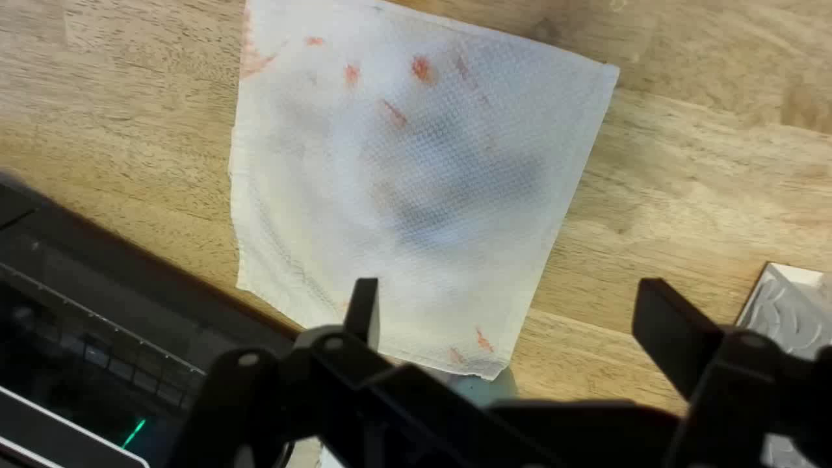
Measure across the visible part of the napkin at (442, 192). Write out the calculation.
Physical size ≈ 27.9 cm
Endpoints: (233, 132), (559, 226)
Apparent size = sqrt((559 - 233)^2 + (226 - 132)^2) = 339 px
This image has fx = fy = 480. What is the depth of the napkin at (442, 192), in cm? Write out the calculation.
Distance from the camera = focal length * physical size / apparent size = 480 * 27.9 / 339 = 39.5 cm
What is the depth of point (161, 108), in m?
0.41
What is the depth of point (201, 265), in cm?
47.0
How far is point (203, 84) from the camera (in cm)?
38.9
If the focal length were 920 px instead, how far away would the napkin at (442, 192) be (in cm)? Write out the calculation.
Distance from the camera = focal length * physical size / apparent size = 920 * 27.9 / 339 = 75.7 cm
